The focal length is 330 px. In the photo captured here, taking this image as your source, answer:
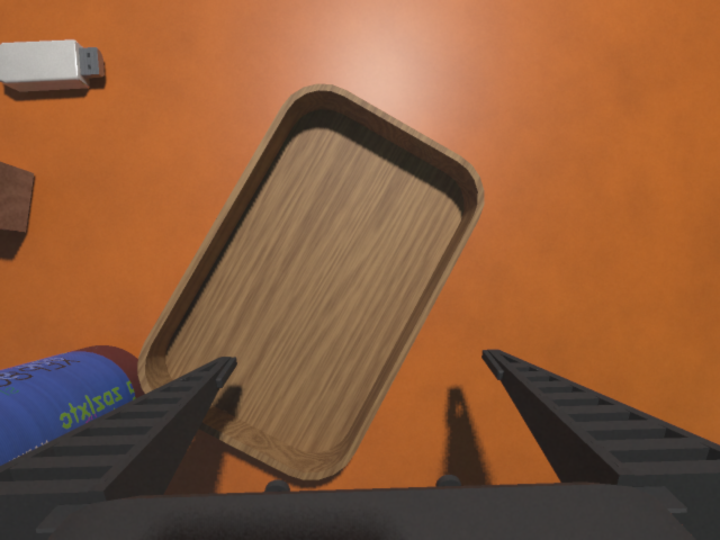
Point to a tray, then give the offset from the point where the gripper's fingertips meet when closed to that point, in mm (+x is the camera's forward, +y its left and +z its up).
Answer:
[317, 279], offset (30, 22, 33)

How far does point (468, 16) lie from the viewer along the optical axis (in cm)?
18.6

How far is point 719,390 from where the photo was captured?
7.46 inches

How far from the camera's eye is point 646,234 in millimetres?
189

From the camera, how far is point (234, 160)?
175 millimetres

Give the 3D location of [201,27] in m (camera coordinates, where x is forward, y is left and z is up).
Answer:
(0.176, 0.086, 0.131)

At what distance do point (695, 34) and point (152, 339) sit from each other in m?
0.347

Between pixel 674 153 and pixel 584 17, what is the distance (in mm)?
96

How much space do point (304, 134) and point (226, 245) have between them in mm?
72

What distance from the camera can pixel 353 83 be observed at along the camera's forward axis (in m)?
0.181

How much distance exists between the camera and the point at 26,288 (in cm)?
16.7

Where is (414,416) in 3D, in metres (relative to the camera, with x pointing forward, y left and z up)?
(0.178, -0.030, -0.080)

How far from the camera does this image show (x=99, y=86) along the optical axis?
0.172 meters

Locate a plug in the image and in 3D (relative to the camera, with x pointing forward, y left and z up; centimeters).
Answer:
(48, 65), at (16.2, 15.5, 10.2)

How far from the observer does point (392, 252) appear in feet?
0.579

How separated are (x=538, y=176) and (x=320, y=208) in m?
0.126
